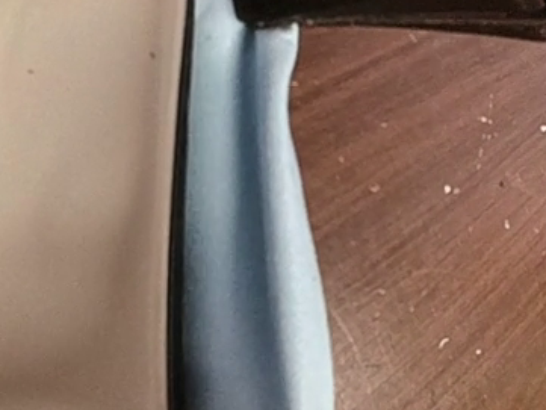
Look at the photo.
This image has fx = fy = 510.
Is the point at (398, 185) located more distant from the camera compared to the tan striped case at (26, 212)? Yes
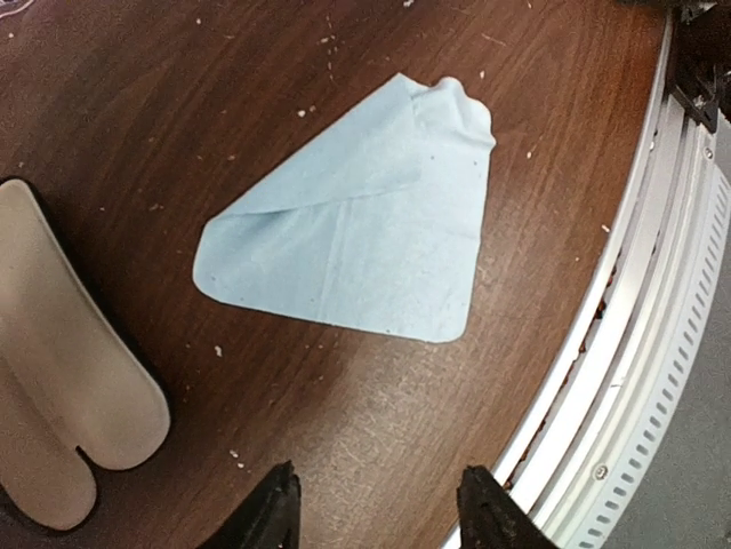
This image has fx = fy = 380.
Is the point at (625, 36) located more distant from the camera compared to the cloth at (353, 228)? Yes
